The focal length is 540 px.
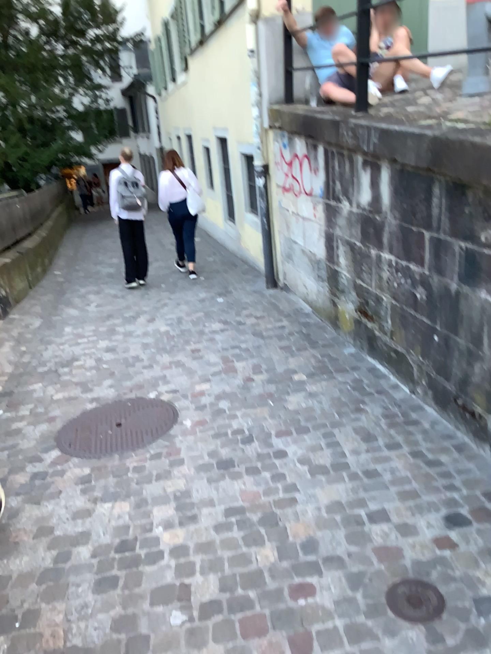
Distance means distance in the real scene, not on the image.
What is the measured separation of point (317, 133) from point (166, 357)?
2.08m

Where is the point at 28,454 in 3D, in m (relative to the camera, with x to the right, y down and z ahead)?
(-1.23, 0.77, 3.09)

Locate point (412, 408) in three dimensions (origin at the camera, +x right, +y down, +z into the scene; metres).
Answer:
(0.94, 0.50, 3.04)

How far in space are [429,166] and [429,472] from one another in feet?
4.63

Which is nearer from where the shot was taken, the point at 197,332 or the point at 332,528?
the point at 332,528

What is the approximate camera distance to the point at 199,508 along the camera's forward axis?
7.88 feet

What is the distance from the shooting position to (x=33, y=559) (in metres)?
2.20

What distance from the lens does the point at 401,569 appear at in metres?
1.93

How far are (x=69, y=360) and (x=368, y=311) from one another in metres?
2.52

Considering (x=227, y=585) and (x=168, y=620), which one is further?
(x=227, y=585)

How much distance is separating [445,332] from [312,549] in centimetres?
131

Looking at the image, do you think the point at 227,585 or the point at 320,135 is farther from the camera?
the point at 320,135

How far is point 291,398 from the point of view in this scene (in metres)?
3.37

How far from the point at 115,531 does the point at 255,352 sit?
2.08 m

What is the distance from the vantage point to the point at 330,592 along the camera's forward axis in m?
1.87

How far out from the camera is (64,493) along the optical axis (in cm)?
265

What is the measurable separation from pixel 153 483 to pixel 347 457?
96 cm

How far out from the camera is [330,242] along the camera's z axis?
4.25m

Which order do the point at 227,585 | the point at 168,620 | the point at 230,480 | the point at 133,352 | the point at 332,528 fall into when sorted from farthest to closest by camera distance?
the point at 133,352 > the point at 230,480 > the point at 332,528 > the point at 227,585 > the point at 168,620

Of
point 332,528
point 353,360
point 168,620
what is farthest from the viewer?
point 353,360

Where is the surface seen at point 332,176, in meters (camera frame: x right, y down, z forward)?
(0.64, -1.05, 3.97)

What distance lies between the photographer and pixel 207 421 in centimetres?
323

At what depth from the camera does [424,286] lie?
2.90 m
